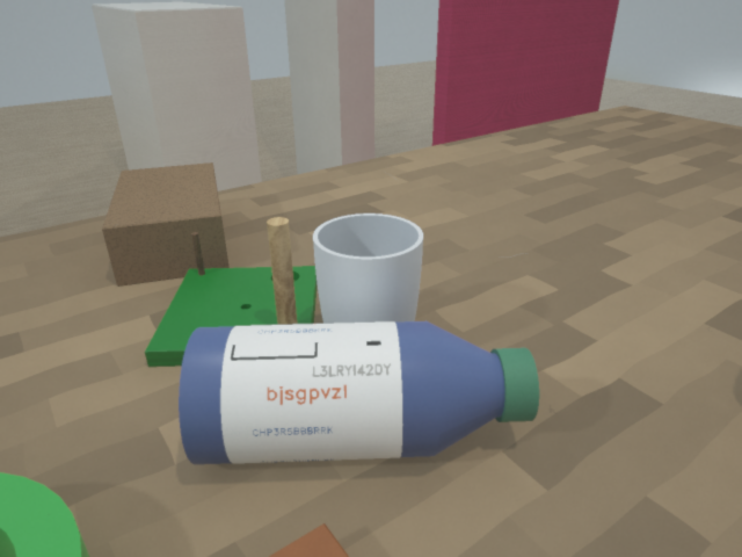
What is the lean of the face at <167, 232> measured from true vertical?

0°

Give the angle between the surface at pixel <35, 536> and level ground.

0°

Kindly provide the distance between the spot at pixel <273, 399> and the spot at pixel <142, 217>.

0.21 m

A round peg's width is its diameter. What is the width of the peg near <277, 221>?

0.01 m

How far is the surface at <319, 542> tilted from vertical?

90°

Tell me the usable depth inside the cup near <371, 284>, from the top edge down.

0.06 m

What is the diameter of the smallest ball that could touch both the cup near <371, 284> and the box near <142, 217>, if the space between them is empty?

0.11 m

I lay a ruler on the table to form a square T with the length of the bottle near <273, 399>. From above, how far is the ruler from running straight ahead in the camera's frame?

2°

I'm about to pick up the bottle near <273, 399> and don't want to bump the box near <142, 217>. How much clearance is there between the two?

0.13 m

